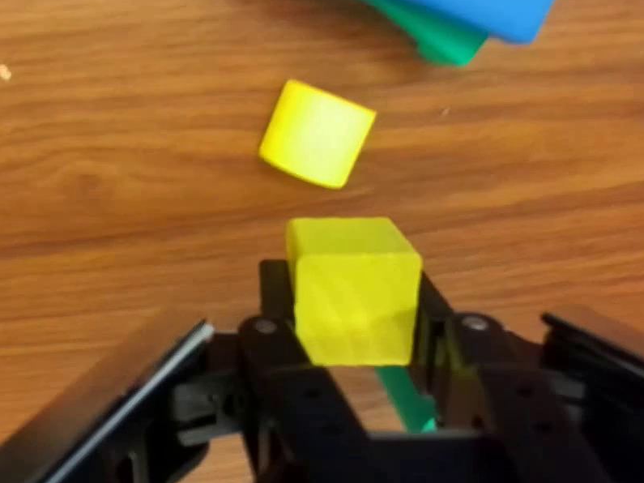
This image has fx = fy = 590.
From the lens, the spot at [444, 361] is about 138 millimetres away.
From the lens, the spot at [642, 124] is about 243 millimetres away.
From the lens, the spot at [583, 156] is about 244 millimetres away.
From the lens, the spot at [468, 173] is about 240 millimetres away.
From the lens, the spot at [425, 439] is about 100 millimetres away.
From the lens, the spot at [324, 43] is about 214 millimetres away.
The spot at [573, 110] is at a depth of 237 millimetres.
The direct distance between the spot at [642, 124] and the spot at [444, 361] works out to 158 millimetres.
